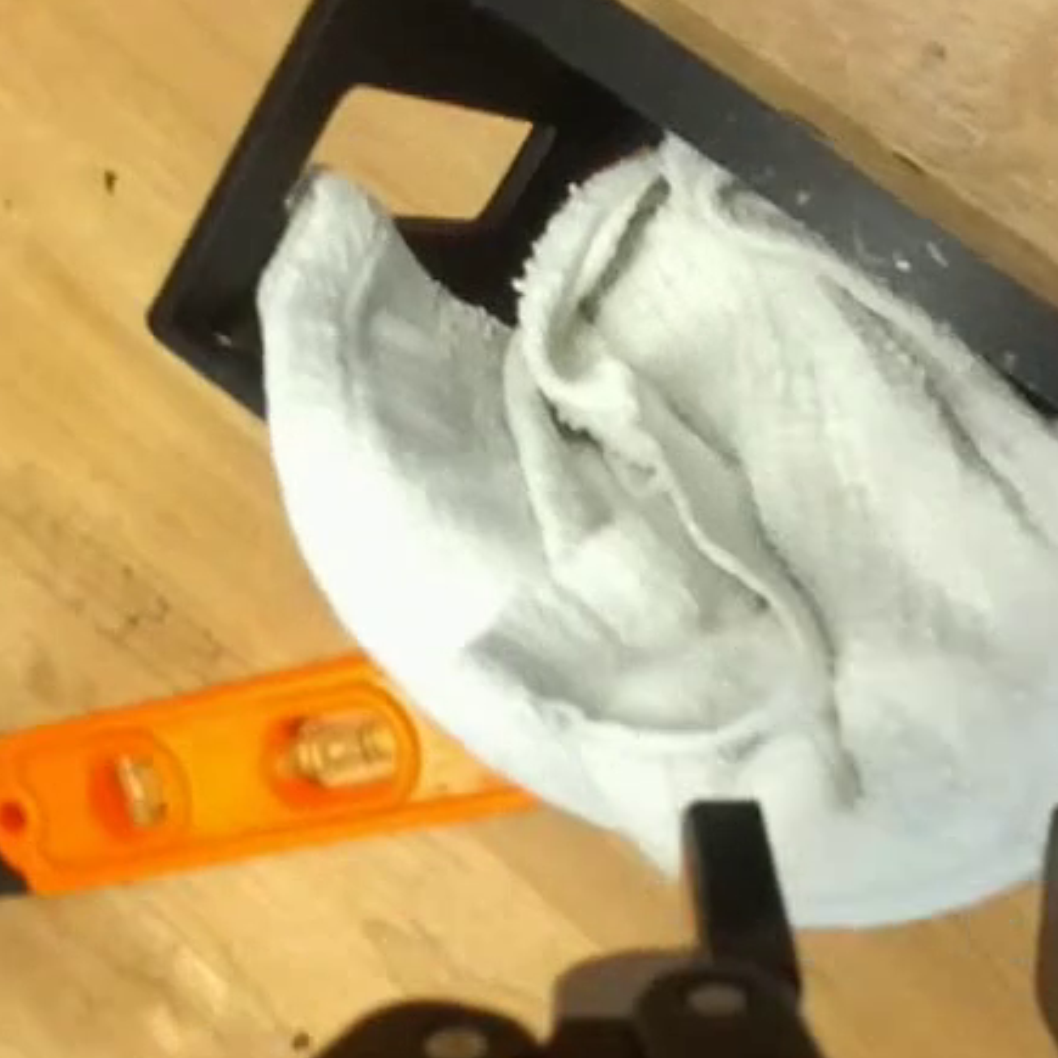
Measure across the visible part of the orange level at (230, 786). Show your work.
Real span ≈ 4.2 cm
Opposite edges: (212, 686), (244, 861)
Apparent span = √((244 − 212)² + (861 − 686)²) = 178 px
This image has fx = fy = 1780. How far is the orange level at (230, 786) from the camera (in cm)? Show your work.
Distance = focal length × real span / apparent span = 1780 × 4.2 / 178 = 42.0 cm
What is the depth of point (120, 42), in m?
0.403
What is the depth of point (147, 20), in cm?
40.0
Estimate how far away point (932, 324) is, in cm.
25.4
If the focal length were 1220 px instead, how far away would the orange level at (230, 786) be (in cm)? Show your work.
Distance = focal length × real span / apparent span = 1220 × 4.2 / 178 = 28.8 cm
